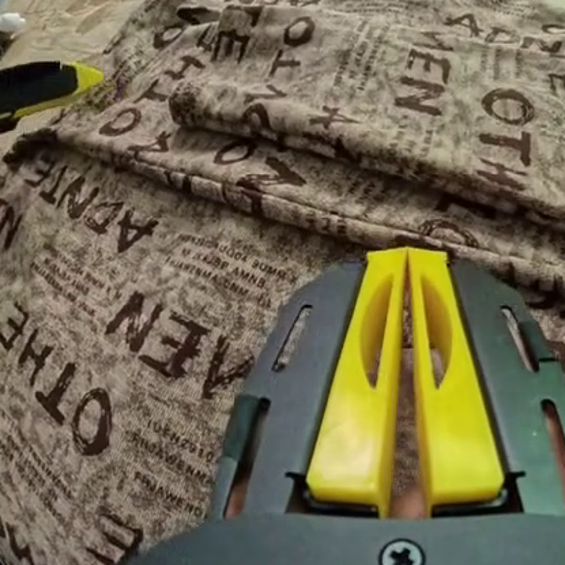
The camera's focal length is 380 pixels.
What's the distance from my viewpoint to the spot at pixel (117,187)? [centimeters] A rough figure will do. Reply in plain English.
In camera coordinates, the spot at pixel (117,187) has a depth of 33 centimeters.

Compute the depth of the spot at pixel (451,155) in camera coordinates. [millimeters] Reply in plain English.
From the lens, the spot at pixel (451,155) is about 227 millimeters away.

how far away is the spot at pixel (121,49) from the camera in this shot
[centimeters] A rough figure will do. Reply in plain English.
The distance from the camera to the spot at pixel (121,49) is 40 centimeters.

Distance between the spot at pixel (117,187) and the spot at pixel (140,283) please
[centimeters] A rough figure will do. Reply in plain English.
The vector from the spot at pixel (117,187) to the spot at pixel (140,283) has a length of 11 centimeters.

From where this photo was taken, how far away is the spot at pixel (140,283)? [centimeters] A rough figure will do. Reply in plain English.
The z-distance from the camera to the spot at pixel (140,283) is 28 centimeters.

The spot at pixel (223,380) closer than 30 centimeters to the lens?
Yes

